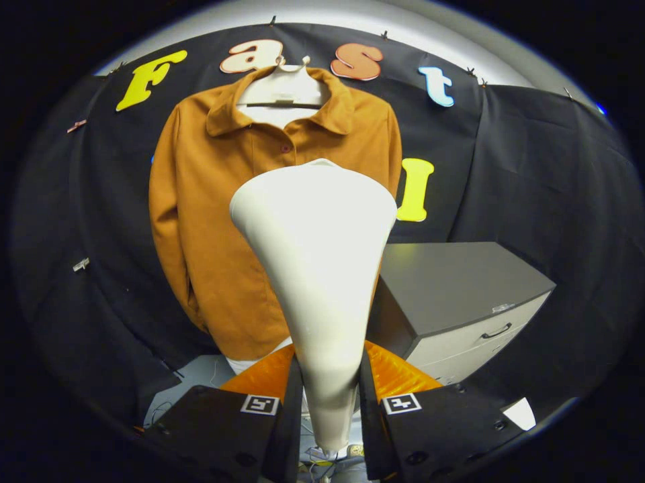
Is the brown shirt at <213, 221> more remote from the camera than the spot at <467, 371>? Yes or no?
No.
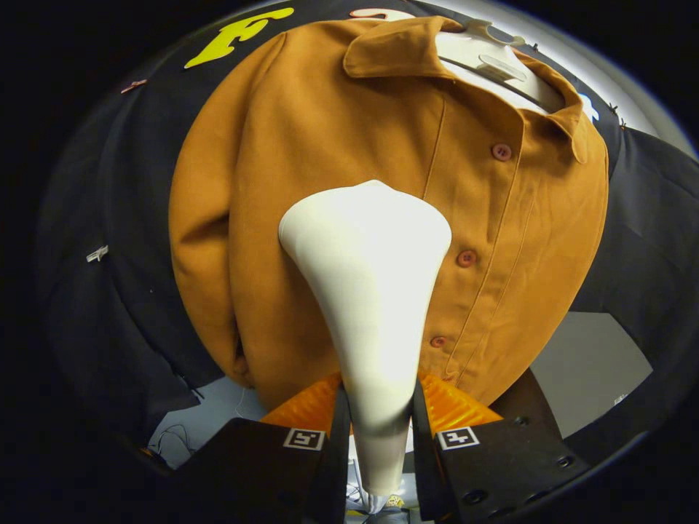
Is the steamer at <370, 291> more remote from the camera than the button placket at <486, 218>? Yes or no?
No.
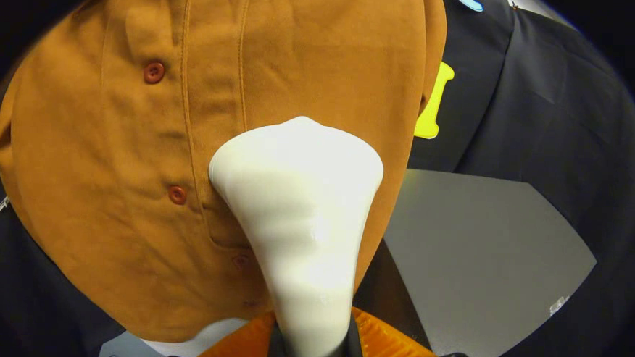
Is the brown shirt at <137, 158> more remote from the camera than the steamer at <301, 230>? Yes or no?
Yes.
